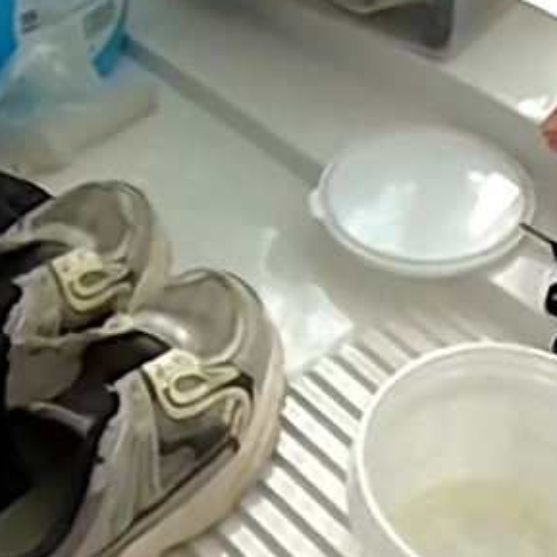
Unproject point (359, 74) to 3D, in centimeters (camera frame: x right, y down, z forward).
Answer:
(5.4, -13.6, 80.8)

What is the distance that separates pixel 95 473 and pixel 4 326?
10.4 cm

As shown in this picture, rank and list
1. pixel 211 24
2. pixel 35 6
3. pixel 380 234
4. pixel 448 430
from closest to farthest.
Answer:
pixel 448 430 → pixel 380 234 → pixel 35 6 → pixel 211 24

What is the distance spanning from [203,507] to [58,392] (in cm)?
9.1

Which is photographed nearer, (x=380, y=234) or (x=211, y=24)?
(x=380, y=234)

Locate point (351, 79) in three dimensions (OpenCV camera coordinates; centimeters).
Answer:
(4.9, -13.3, 81.4)

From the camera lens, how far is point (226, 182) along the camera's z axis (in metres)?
0.998

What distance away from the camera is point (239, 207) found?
101.1 cm

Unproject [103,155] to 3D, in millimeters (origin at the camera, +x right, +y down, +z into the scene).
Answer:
(-120, -84, 830)

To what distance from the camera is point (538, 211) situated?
704mm

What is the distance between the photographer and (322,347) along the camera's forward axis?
686 millimetres

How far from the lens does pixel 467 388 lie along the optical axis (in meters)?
0.552

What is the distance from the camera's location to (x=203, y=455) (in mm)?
571

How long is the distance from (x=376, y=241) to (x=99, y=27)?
0.269 m

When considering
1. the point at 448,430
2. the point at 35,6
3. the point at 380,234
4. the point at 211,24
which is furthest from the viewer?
the point at 211,24

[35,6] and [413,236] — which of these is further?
[35,6]

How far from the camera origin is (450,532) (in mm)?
573

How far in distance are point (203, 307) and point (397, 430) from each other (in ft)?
0.413

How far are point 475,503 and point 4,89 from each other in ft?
1.273

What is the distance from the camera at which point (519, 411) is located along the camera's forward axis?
579 millimetres

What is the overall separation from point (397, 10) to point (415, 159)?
10.2 cm

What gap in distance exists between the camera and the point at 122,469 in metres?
0.508
